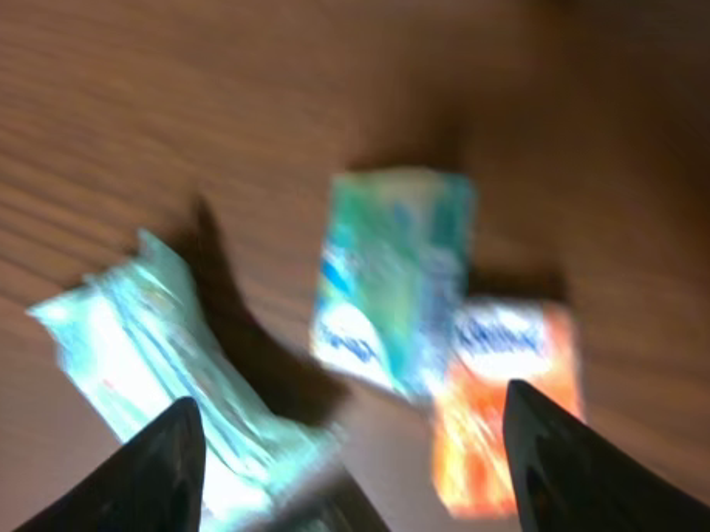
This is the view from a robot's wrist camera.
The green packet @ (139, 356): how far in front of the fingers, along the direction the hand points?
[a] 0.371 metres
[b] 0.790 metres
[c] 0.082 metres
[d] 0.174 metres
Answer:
c
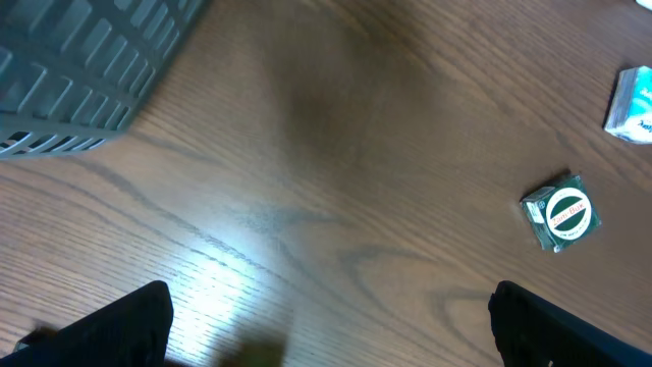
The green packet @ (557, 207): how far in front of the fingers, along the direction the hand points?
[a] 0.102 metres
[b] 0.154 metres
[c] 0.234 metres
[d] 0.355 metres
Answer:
c
